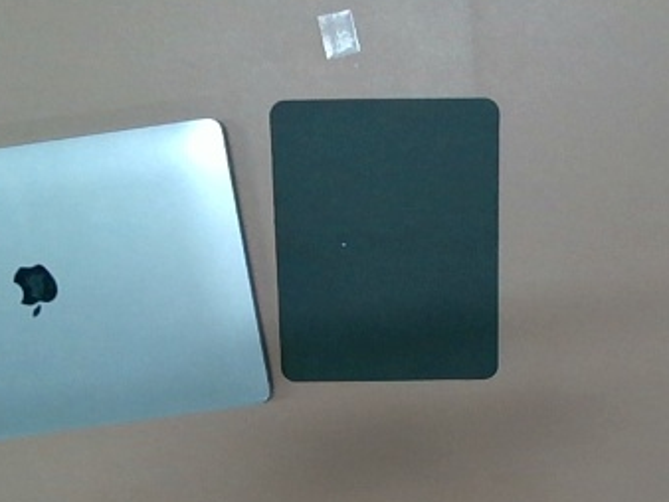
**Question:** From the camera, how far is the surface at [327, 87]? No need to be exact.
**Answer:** 55 centimeters

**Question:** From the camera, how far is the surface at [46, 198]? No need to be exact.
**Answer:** 57 centimeters

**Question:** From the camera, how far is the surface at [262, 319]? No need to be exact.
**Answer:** 58 centimeters

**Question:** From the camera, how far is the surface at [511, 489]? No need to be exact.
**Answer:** 58 centimeters

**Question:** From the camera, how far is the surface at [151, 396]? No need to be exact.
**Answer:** 58 centimeters

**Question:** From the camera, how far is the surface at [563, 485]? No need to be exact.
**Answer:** 57 centimeters

